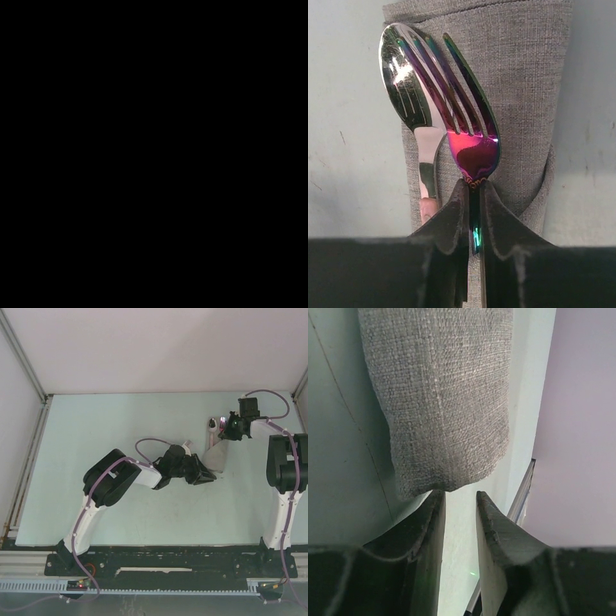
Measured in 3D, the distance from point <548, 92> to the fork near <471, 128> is 1.5 inches.
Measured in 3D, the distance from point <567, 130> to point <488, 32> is 2.4 inches.
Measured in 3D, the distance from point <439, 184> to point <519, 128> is 2.3 inches.
